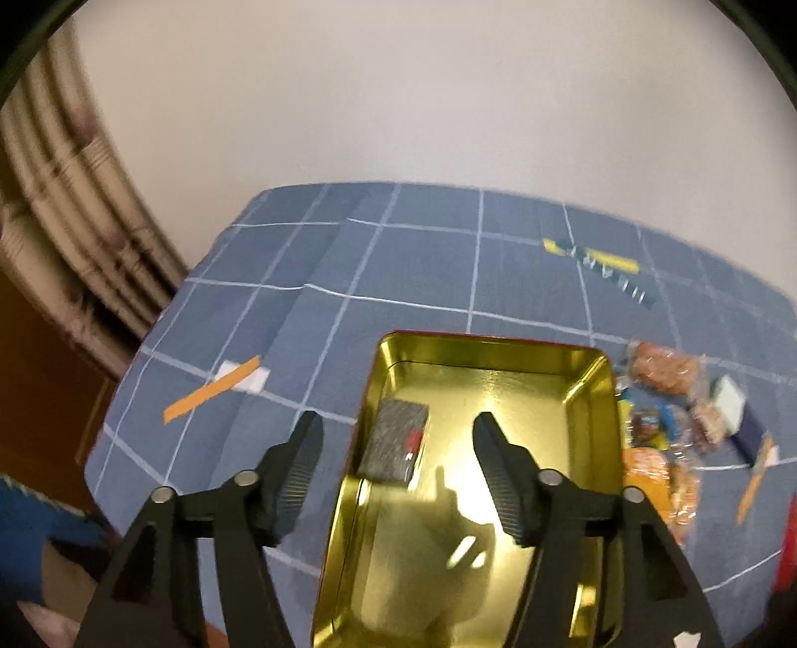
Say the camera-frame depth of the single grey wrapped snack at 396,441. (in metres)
0.198 metres
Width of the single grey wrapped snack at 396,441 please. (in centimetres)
3.5 centimetres
